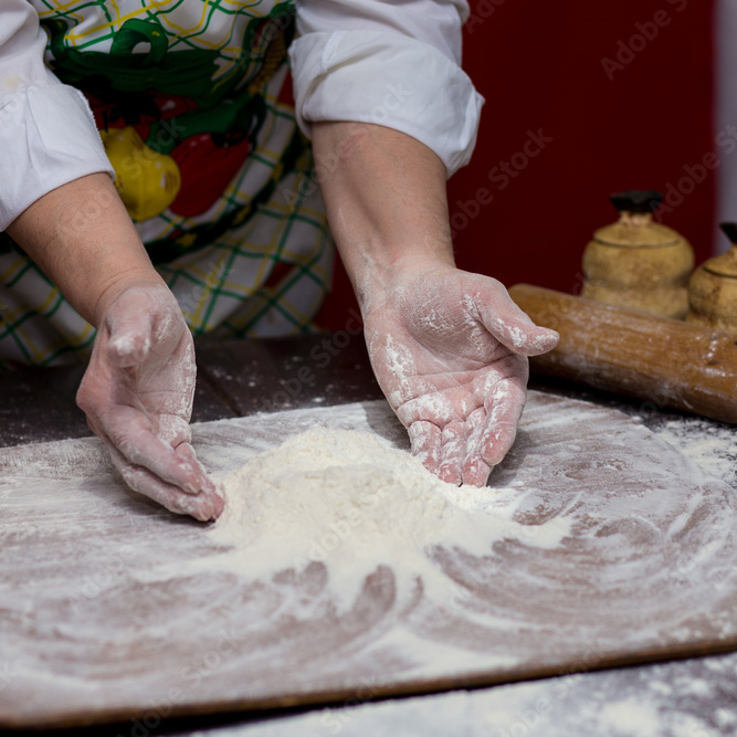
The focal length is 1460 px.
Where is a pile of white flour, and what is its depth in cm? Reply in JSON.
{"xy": [358, 513], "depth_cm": 93.0}
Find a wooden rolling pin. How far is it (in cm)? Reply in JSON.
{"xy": [686, 364], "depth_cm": 112.0}
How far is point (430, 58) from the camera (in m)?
1.188
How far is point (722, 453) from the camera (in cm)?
107.7
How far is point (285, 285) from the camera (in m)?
1.410
